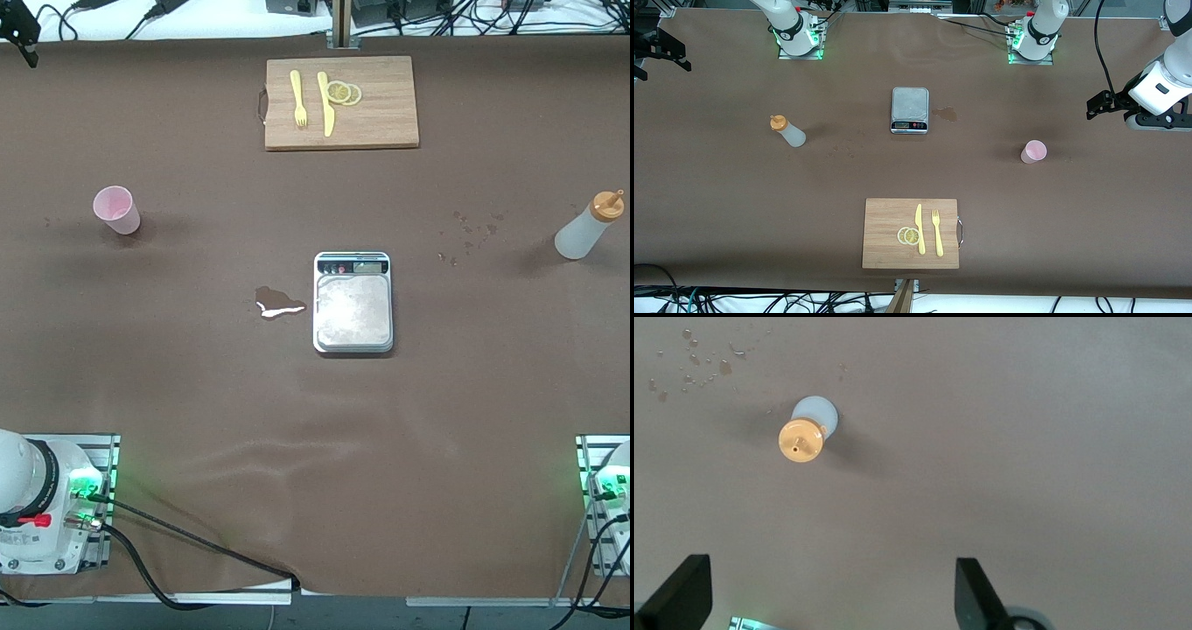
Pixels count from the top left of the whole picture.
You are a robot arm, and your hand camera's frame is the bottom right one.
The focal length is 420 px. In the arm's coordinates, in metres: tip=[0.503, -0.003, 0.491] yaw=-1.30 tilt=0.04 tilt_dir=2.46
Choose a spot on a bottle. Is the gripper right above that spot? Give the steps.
Bottle: pixel (806, 433)
Going straight down, the gripper lands at: (864, 408)
Offset right in the image ≈ -0.066 m
Offset up in the image ≈ -0.008 m
Image right, in the arm's axes = (cos(yaw), sin(yaw)) = (cos(-1.30), sin(-1.30)) = (0.267, -0.964)
Image up, in the arm's axes = (-sin(yaw), cos(yaw)) = (0.964, 0.267)
Move = offset right × image right + offset up × image up = -0.066 × (0.267, -0.964) + (-0.008) × (0.964, 0.267) = (-0.025, 0.061) m
Goal = tip + move = (0.503, -0.003) + (-0.025, 0.061) = (0.478, 0.058) m
Distance to move = √((-0.025)² + 0.061²) = 0.066 m
Lined up (within 0.02 m)? 0.066 ≥ 0.02, so no
